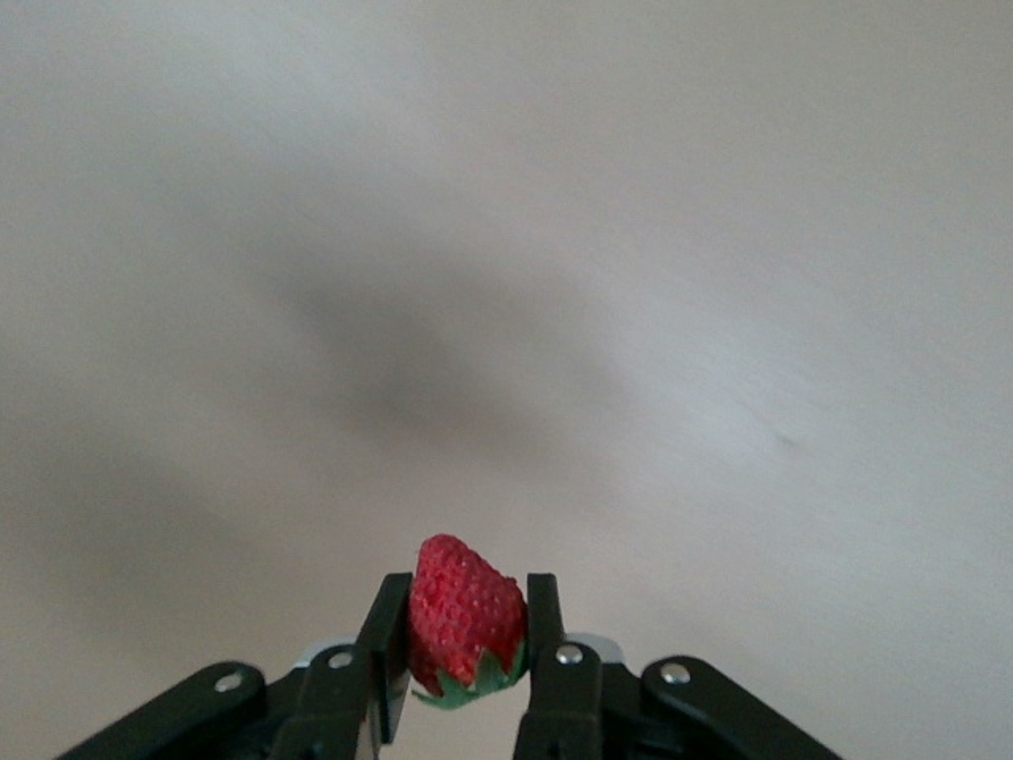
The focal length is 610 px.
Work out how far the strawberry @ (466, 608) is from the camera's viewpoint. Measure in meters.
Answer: The strawberry @ (466, 608) sits about 0.134 m away.
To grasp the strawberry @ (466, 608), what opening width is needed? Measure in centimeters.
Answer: Somewhere near 2.6 cm.
